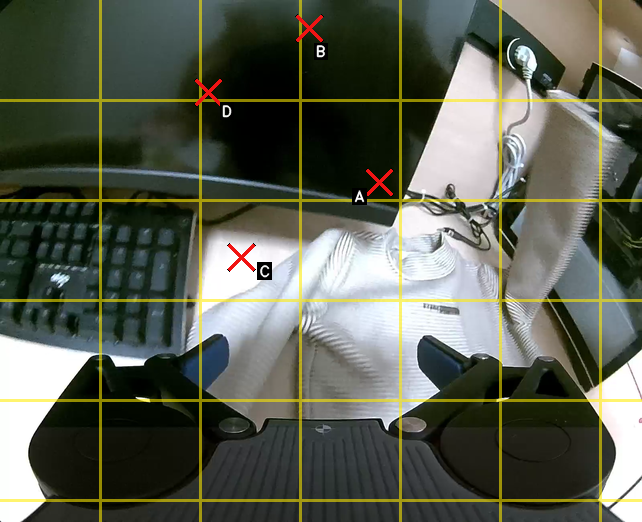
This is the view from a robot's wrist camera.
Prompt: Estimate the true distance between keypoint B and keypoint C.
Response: A string stretched from keypoint B to keypoint C would measure 220 mm.

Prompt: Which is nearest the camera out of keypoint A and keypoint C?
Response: Comparing keypoint A with keypoint C, the nearer to the camera is keypoint A.

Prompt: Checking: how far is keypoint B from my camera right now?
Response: From where the picture was taken, keypoint B is about 149 mm away.

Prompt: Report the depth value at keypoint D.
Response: The photo places keypoint D at a depth of 164 mm.

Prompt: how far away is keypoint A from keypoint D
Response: Keypoint D and keypoint A are 146 mm apart.

